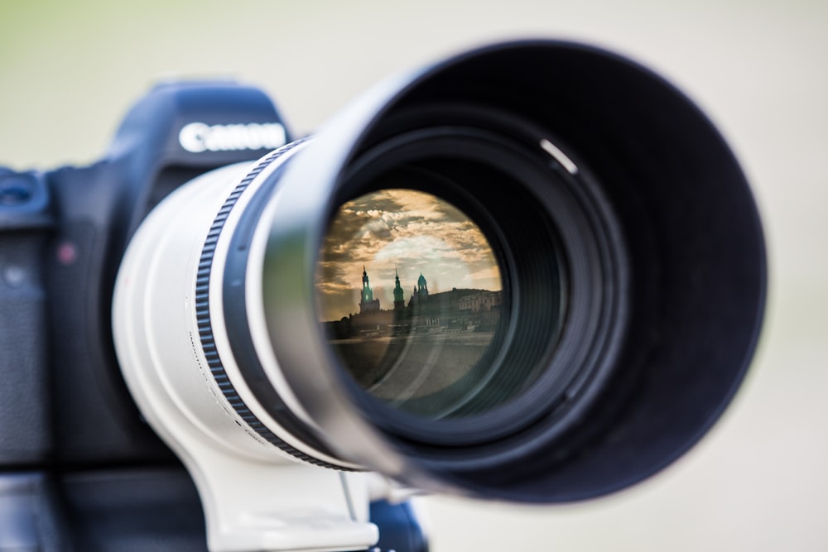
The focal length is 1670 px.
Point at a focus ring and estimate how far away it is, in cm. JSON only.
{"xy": [207, 324], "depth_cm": 43.6}
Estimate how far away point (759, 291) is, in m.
0.41
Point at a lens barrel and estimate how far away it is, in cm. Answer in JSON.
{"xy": [515, 324], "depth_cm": 44.4}
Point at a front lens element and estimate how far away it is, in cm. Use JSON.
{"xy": [410, 300], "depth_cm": 44.3}
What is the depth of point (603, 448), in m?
0.43
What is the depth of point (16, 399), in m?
0.52
